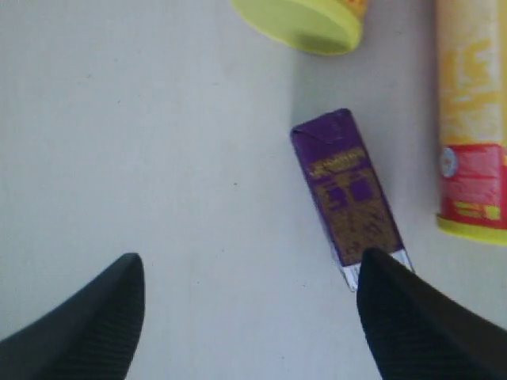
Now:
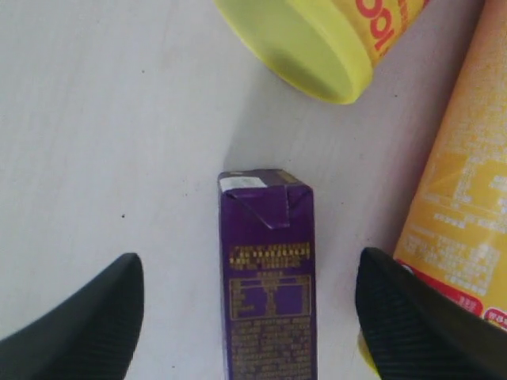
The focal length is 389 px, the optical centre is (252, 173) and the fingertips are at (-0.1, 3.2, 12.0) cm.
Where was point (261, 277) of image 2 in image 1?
[336, 179]
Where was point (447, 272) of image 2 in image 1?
[471, 136]
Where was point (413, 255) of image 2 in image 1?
[448, 136]
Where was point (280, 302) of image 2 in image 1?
[355, 193]
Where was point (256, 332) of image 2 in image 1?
[345, 219]
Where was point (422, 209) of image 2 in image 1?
[443, 102]
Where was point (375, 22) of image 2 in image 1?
out of view
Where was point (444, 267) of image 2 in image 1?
[468, 133]
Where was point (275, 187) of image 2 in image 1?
[323, 116]
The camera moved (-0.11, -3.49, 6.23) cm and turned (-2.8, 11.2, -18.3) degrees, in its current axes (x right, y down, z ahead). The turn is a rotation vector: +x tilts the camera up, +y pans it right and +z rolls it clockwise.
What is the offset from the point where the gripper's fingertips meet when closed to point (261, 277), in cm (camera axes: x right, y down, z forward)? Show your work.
Match in image 1: (336, 179)
Lens distortion: small
Without the rotation = (336, 179) rotated by (2.8, -11.2, 18.3) degrees = (257, 174)
Shift in y = 174 - 277 = -103 px
Pixels from centre = 174 - 173 = 1 px
Depth = (focal length * move down - pixels from centre * move ahead) / shift = (389 * (-3.49) - 1 * 6.23) / (-103) = (-1357.61 - 6.23) / (-103) = -1363.84 / (-103) = 13.2 cm
Right of the camera = (x - centre x) * depth / focal length = (261 - 252) * 13.2 / 389 = 0.3 cm
Down from the camera = (y - centre y) * depth / focal length = (277 - 173) * 13.2 / 389 = 3.5 cm
From the fingertips = (right, down, depth) - fingertips = (0.3, 3.5, 13.2) - (-0.1, 3.2, 12.0) = (0.4, 0.3, 1.2) cm
Between the fingers? maybe
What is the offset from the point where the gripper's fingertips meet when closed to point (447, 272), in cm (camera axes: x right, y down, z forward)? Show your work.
Match in image 1: (471, 136)
Lens distortion: small
Without the rotation = (471, 136) rotated by (2.8, -11.2, 18.3) degrees = (384, 174)
Shift in y = 174 - 272 = -98 px
Pixels from centre = 174 - 173 = 1 px
Depth = (focal length * move down - pixels from centre * move ahead) / shift = (389 * (-3.49) - 1 * 6.23) / (-98) = (-1357.61 - 6.23) / (-98) = -1363.84 / (-98) = 13.9 cm
Right of the camera = (x - centre x) * depth / focal length = (447 - 252) * 13.9 / 389 = 7.0 cm
Down from the camera = (y - centre y) * depth / focal length = (272 - 173) * 13.9 / 389 = 3.5 cm
From the fingertips = (right, down, depth) - fingertips = (7.0, 3.5, 13.9) - (-0.1, 3.2, 12.0) = (7.1, 0.3, 1.9) cm
Between the fingers? no
